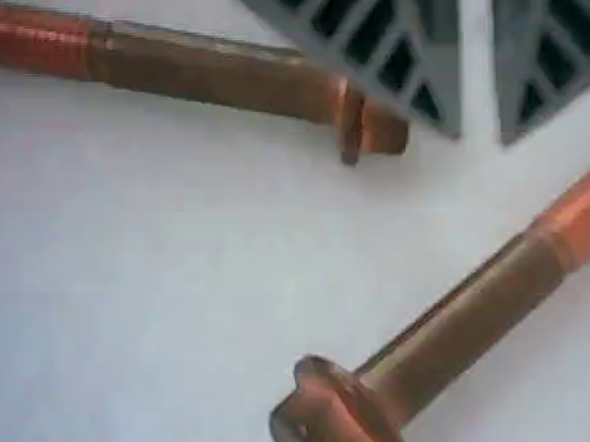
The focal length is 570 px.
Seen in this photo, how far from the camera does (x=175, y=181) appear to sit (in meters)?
0.178

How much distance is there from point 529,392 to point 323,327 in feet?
0.261

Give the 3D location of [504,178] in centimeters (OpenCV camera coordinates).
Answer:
(6.4, -1.3, 17.6)

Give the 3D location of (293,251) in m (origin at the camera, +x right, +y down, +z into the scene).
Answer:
(-0.001, 0.010, 0.186)

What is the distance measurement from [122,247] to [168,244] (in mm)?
15

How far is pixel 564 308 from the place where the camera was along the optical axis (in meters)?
0.192

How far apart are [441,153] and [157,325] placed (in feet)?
0.361

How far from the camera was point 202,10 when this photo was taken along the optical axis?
6.34 inches

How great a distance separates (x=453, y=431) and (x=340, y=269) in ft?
0.265

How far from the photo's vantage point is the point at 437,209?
0.590 feet

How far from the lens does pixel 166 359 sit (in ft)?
0.658

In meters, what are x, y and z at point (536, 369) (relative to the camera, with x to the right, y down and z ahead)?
(0.085, 0.053, 0.201)

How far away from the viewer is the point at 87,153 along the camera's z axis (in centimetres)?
17.5

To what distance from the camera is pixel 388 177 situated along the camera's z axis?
176 mm

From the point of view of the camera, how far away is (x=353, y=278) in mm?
189

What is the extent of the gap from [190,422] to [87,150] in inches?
4.17

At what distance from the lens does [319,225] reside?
18.2 cm

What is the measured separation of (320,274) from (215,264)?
0.115 ft
